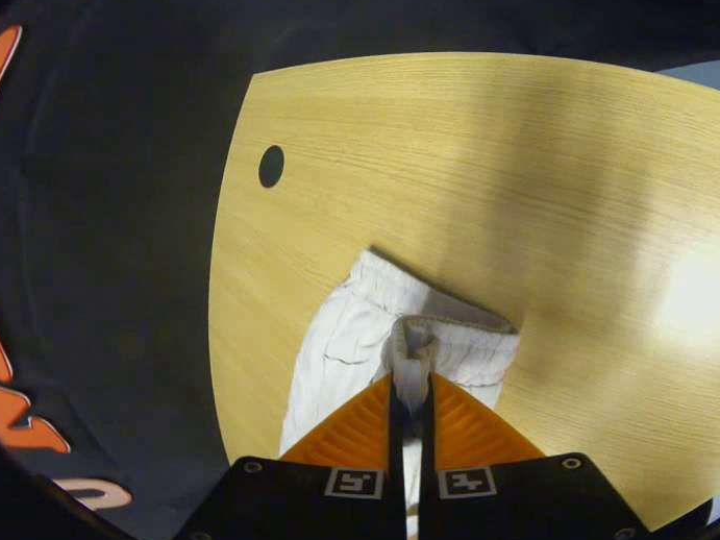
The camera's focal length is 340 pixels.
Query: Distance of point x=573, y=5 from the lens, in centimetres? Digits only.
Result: 34.9
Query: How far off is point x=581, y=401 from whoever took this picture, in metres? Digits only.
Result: 0.166
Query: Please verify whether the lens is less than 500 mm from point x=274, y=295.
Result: Yep.
